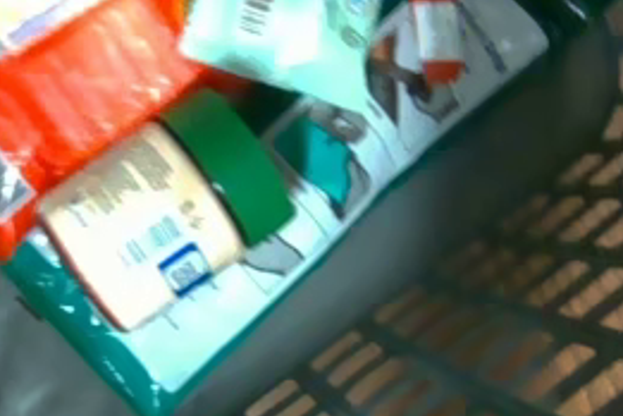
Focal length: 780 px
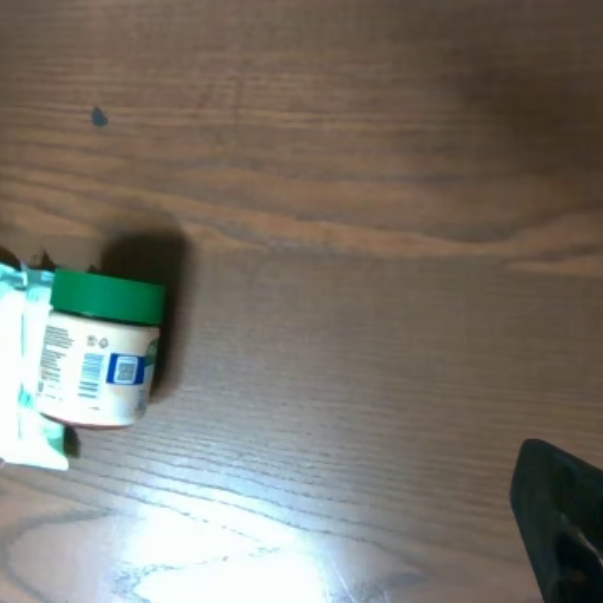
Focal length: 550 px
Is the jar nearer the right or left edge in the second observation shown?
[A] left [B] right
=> [A] left
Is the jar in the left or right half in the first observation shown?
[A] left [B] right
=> [A] left
